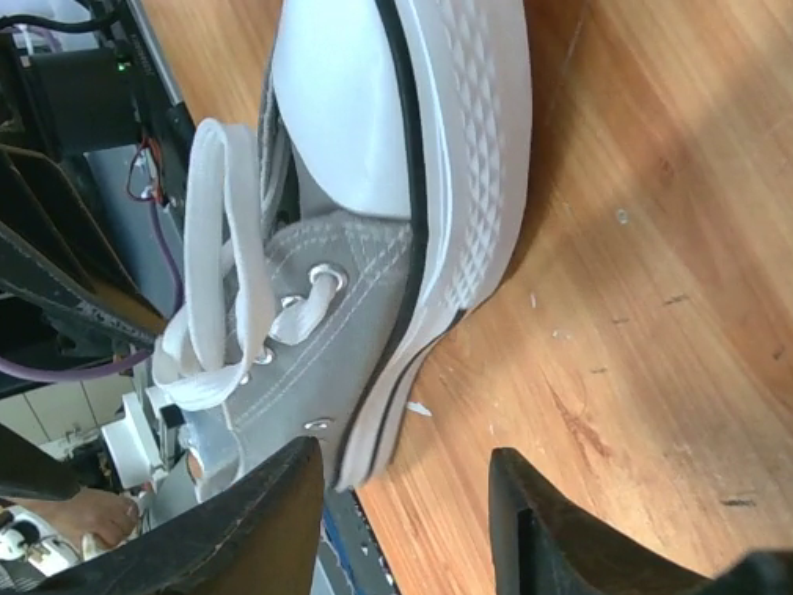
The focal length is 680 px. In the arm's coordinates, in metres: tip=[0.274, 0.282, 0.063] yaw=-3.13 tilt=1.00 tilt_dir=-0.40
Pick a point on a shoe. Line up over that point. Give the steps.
Shoe: pixel (369, 200)
Where the gripper would land: (573, 382)
Offset right in the image ≈ -0.034 m
Offset up in the image ≈ 0.046 m
Image right, in the arm's axes = (cos(yaw), sin(yaw)) = (cos(-3.13), sin(-3.13)) = (-1.000, -0.012)
Image up, in the arm's axes = (-sin(yaw), cos(yaw)) = (0.012, -1.000)
Move = offset right × image right + offset up × image up = -0.034 × (-1.000, -0.012) + 0.046 × (0.012, -1.000) = (0.035, -0.046) m
Goal = tip + move = (0.274, 0.282) + (0.035, -0.046) = (0.309, 0.236) m
Distance to move = √(0.035² + (-0.046)²) = 0.058 m
Lined up already (within 0.02 m)? 0.058 ≥ 0.02, so no
